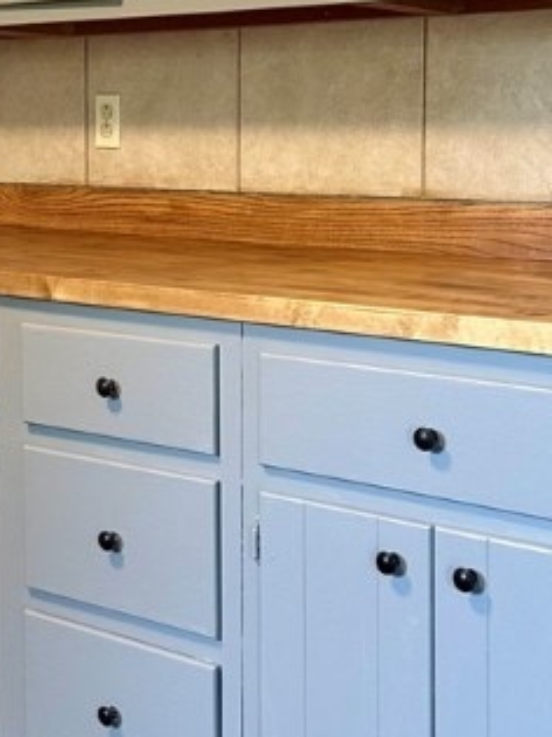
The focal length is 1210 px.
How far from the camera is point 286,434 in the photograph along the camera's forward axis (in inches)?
64.0

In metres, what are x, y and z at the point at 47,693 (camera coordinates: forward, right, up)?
(1.97, -0.36, -0.50)

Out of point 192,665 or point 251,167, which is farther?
point 251,167

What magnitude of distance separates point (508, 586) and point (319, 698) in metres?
0.34

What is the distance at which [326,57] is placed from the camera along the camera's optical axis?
2.14 metres

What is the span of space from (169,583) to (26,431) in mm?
336

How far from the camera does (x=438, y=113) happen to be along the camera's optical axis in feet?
6.69

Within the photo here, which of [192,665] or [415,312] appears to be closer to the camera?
[415,312]

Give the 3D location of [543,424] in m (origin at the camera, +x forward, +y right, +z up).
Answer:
(1.41, 0.30, -0.06)

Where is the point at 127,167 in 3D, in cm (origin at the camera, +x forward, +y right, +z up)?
(242, -30, 41)

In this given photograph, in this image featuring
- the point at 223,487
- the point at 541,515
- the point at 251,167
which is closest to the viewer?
the point at 541,515

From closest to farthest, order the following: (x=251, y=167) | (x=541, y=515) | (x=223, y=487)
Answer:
(x=541, y=515), (x=223, y=487), (x=251, y=167)

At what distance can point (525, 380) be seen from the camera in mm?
1418

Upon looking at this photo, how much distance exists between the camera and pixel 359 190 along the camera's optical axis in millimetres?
2145

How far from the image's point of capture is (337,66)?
2130 millimetres

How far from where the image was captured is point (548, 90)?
1923mm

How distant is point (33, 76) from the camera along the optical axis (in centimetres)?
255

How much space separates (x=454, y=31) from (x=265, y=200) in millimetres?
474

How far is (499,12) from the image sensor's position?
1.95m

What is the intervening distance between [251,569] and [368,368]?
0.35 metres

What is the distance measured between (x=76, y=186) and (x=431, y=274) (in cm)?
100

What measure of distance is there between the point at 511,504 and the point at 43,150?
4.86 feet
